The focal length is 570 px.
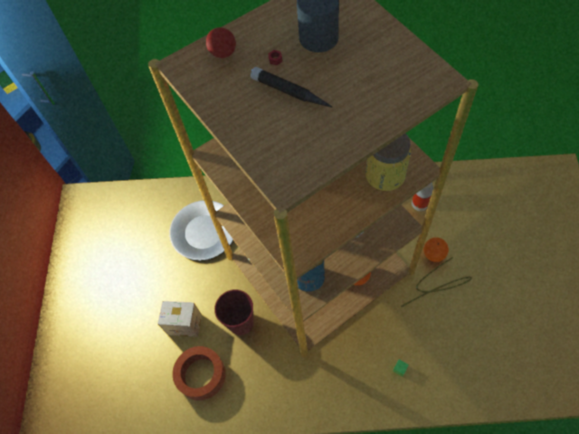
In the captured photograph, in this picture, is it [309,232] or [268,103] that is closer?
[268,103]

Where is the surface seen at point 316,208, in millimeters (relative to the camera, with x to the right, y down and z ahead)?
(46, -15, 989)

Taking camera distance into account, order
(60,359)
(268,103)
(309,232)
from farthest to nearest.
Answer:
(60,359) > (309,232) > (268,103)

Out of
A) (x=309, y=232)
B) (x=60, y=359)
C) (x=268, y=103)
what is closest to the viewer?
(x=268, y=103)

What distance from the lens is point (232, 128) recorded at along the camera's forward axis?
79.0 centimetres

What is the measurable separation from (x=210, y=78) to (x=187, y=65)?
0.04m

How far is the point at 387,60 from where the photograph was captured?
831 mm

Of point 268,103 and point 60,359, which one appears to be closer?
point 268,103

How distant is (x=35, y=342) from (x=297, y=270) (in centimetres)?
80.9

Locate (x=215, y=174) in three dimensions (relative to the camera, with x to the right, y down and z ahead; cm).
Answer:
(-13.2, -7.7, 103.5)

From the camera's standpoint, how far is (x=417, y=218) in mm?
1497

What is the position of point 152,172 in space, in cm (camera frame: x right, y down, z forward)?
(-55.9, -18.3, 237.9)

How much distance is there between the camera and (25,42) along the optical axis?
62.97 inches

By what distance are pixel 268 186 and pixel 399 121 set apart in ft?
0.67

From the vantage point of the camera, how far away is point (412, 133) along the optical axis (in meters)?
2.39

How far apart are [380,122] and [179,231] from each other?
85.9 cm

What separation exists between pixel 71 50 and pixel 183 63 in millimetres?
1154

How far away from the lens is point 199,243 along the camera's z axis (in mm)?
1500

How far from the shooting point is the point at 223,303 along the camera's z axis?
1336mm

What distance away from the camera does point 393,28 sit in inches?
33.82

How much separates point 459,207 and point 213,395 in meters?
0.78

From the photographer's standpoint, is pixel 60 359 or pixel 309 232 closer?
pixel 309 232

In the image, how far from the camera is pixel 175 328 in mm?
1339
